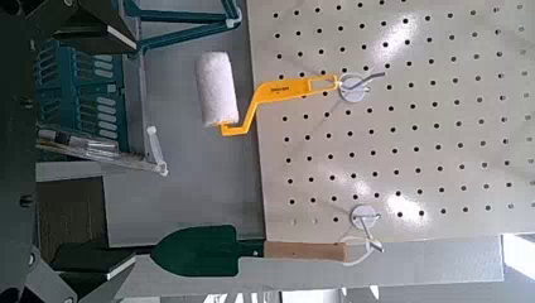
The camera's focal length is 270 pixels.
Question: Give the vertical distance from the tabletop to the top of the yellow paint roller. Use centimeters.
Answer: Its top is 12.1 centimeters up.

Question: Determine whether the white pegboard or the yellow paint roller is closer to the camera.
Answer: Should be the yellow paint roller.

